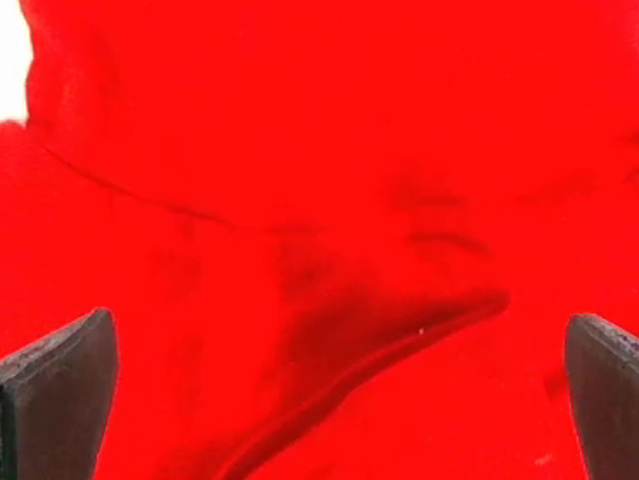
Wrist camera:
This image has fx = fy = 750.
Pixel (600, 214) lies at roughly twenty centimetres from the camera.
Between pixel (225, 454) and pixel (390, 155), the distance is nine centimetres.
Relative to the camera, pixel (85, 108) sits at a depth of twenty centimetres.
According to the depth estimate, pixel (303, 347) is twenty centimetres from the camera.
